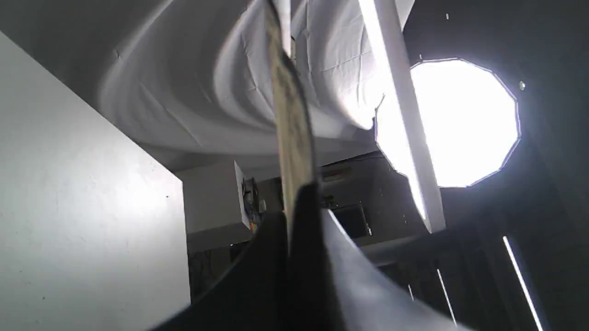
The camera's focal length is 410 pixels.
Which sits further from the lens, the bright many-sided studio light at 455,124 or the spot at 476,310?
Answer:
My answer is the spot at 476,310.
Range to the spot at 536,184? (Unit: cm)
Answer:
Depth: 383.1 cm.
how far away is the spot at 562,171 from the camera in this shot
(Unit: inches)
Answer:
139.5 in or so.
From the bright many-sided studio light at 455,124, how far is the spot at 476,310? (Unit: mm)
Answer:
Around 3210 mm.
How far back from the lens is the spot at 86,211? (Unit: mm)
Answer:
It's 525 mm away.
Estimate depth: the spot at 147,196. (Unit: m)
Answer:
It's roughly 0.722 m from the lens.
